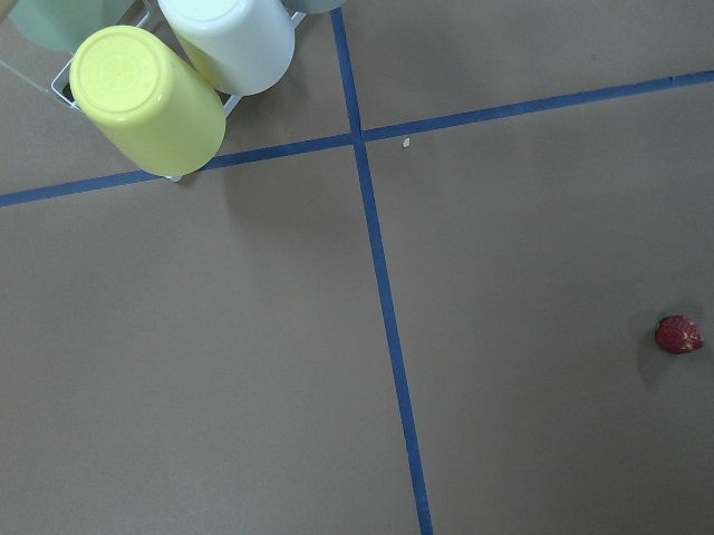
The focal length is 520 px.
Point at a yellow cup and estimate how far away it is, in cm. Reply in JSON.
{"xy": [150, 103], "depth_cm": 27.7}
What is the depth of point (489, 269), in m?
0.42
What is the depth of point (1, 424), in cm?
42.4
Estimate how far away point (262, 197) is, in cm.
43.0
